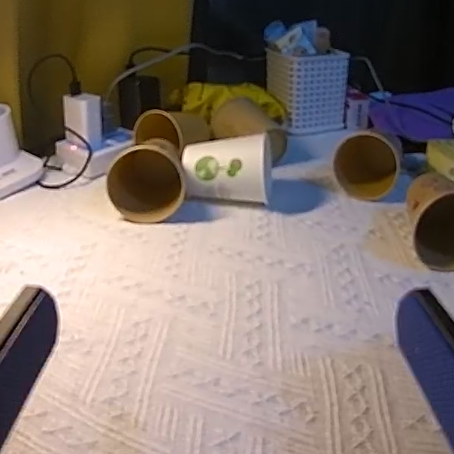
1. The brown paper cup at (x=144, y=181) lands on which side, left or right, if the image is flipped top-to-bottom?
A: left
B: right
A: left
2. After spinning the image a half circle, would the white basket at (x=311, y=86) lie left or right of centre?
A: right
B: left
B: left
